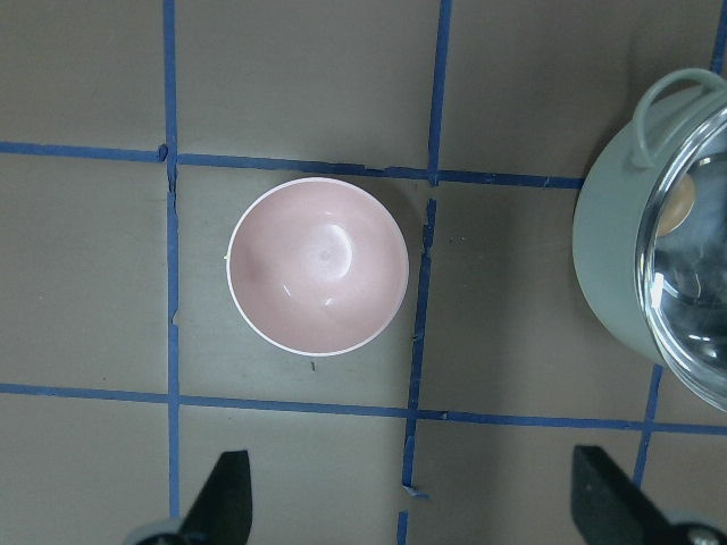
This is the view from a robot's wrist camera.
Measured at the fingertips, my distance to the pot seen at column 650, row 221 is 283 millimeters.
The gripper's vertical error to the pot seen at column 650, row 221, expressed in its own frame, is 70 millimeters up.
